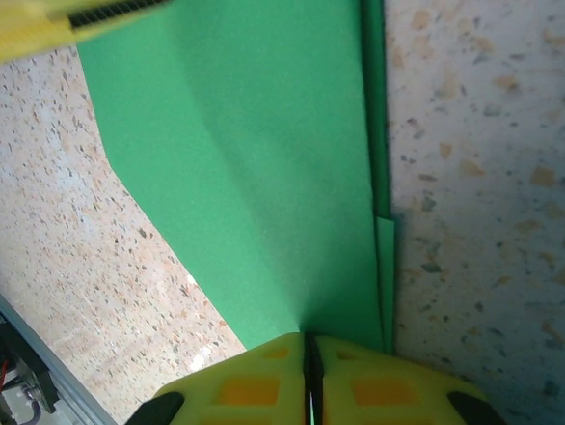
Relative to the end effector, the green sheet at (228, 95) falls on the left.
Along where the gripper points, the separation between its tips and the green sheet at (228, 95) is 10 mm.
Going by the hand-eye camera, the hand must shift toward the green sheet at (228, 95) up.
